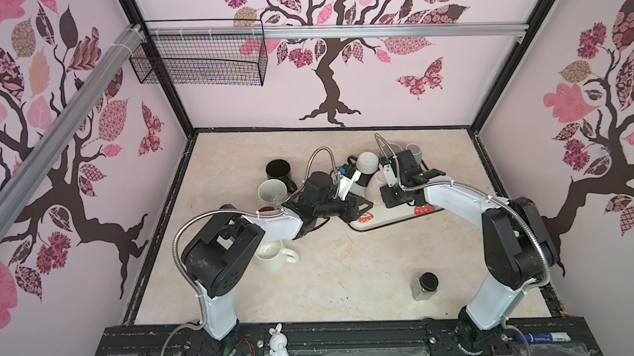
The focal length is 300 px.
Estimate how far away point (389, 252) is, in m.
0.914
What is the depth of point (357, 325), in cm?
78.4
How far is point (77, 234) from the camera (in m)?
0.695
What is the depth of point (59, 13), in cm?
64.5
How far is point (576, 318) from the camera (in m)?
0.795
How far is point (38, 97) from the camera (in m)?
0.595
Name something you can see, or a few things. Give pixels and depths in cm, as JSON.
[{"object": "white rabbit figurine", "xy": [278, 339], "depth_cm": 73.6}, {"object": "diagonal aluminium rail", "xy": [133, 37], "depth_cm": 84.5}, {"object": "black front base frame", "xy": [529, 354], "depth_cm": 73.0}, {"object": "black wire basket", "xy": [185, 52], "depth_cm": 96.2}, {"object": "horizontal aluminium rail back", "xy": [321, 30], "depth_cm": 94.5}]
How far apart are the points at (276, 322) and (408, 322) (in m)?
0.344
